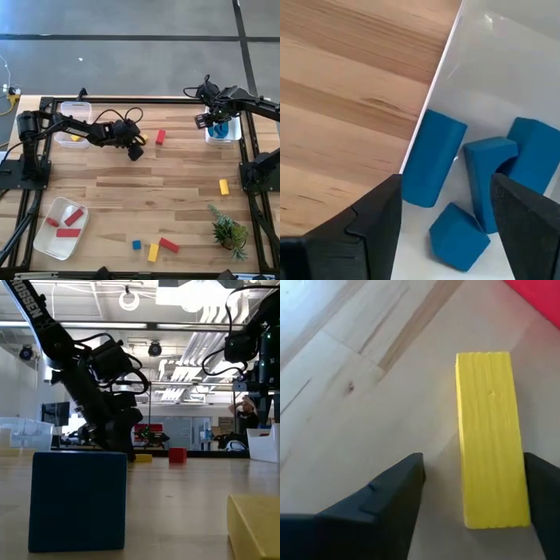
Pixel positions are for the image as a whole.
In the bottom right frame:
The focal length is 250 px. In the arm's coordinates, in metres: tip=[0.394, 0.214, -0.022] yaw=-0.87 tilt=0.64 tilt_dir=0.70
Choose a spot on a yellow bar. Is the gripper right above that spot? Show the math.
Yellow bar: at (491, 436)
Where the gripper would land: (475, 466)
Offset right in the picture ≈ 0.004 m
Offset up in the picture ≈ 0.008 m
Picture right, in the arm's axes = (cos(yaw), sin(yaw)) = (cos(-0.87), sin(-0.87)) = (0.645, -0.764)
Picture up, in the arm's axes = (-sin(yaw), cos(yaw)) = (0.764, 0.645)
Move = offset right * picture right + offset up * picture up = 0.004 * (0.645, -0.764) + 0.008 * (0.764, 0.645) = (0.009, 0.002) m
Target = tip + move = (0.394, 0.214) + (0.009, 0.002) = (0.403, 0.216) m
Length of the move = sqrt(0.009^2 + 0.002^2) = 0.009 m
Lined up (within 0.02 m)? 0.009 < 0.02, so yes
